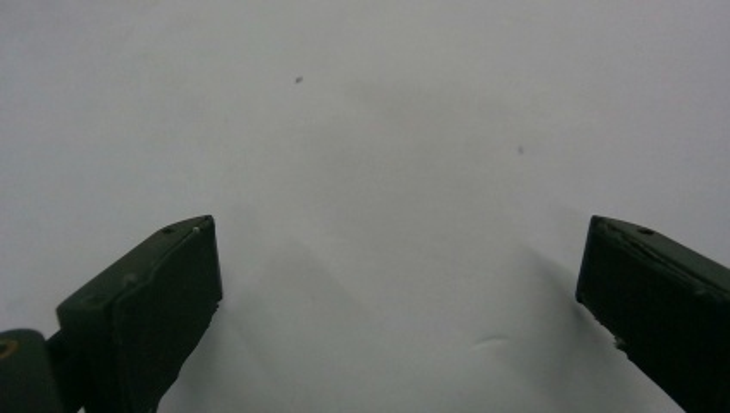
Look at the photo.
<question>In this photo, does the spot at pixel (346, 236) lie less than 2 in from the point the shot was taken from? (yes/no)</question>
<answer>No.</answer>
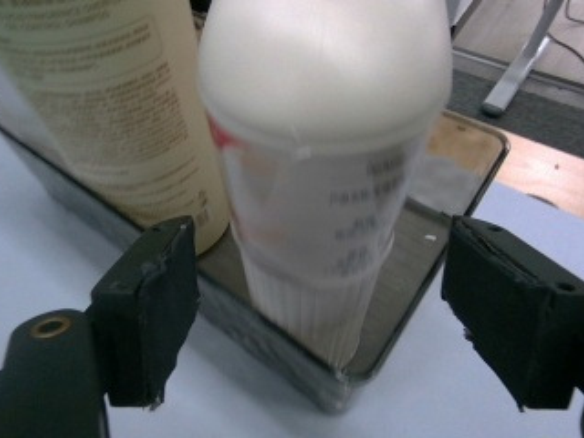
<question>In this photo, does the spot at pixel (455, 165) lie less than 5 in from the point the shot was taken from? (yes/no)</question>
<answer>No.</answer>
